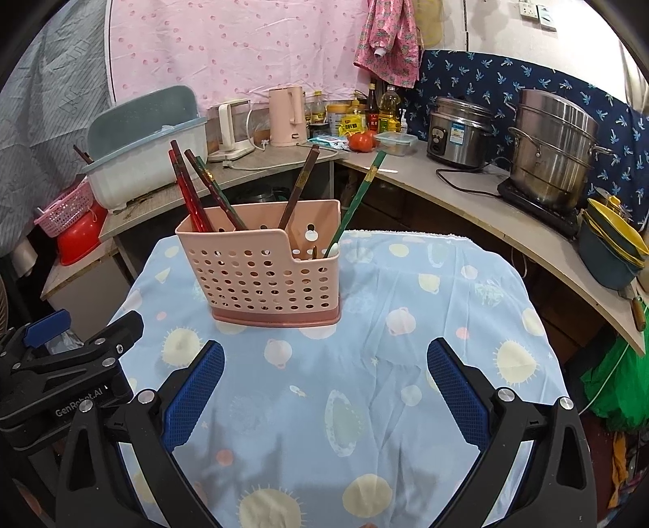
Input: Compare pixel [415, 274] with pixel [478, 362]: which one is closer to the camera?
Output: Pixel [478, 362]
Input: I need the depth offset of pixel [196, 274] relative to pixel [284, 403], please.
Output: 42 millimeters
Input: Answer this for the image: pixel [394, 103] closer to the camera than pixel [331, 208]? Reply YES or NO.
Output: NO
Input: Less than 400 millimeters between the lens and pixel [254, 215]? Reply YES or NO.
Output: YES
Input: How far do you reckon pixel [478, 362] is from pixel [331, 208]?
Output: 264 millimeters
